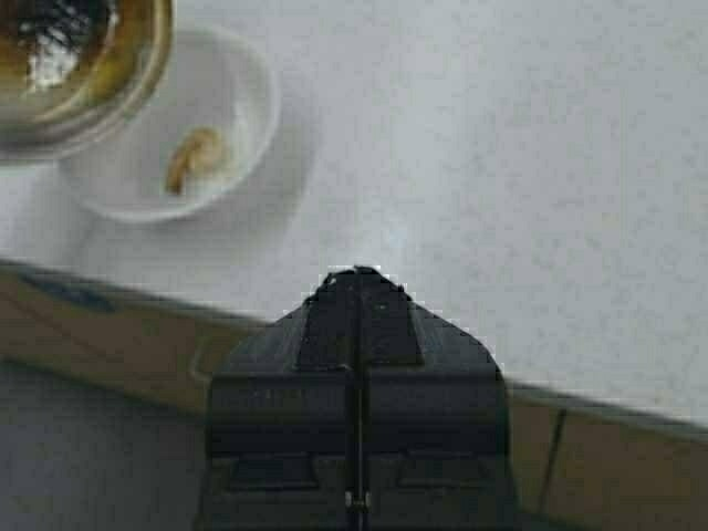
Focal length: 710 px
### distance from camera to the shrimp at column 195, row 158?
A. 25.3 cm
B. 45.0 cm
B

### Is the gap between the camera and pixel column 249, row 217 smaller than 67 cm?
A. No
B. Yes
B

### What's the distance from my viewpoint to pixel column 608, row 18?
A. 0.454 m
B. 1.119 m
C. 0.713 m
A

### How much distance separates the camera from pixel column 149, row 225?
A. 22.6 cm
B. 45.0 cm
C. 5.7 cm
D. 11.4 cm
B

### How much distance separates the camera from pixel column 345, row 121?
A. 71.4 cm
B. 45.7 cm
B

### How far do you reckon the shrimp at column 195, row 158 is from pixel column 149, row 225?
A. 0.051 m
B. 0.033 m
A

